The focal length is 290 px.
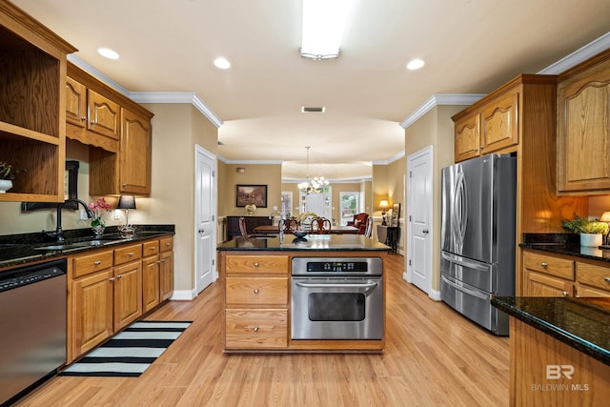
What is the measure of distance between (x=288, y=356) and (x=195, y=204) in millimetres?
2376

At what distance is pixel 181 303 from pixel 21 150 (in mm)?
2264

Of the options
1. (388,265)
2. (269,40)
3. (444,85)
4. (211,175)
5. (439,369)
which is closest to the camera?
(439,369)

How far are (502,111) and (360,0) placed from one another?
187cm

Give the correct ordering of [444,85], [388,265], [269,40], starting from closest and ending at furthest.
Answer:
1. [269,40]
2. [444,85]
3. [388,265]

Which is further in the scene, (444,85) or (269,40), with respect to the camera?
(444,85)

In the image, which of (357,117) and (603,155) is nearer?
(603,155)

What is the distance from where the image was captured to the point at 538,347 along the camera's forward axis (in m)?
0.83

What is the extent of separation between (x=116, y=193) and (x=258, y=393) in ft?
8.41

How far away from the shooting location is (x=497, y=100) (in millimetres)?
3020

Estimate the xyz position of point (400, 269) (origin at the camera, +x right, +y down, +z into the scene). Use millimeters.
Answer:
(1893, 1299, 5777)

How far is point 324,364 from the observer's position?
7.34 feet

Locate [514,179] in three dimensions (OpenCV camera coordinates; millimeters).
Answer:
(2007, -229, 2805)

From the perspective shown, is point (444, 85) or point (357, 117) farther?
point (357, 117)

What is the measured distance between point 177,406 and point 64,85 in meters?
2.47

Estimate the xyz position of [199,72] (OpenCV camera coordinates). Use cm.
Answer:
(-115, -143, 320)

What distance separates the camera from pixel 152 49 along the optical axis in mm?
2729

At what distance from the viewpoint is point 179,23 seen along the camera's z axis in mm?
2350

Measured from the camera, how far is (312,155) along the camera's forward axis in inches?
321

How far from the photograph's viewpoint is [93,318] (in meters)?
2.37

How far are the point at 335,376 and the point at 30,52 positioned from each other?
329cm

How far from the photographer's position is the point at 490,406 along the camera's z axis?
1776 mm

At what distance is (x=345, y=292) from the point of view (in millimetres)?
2312
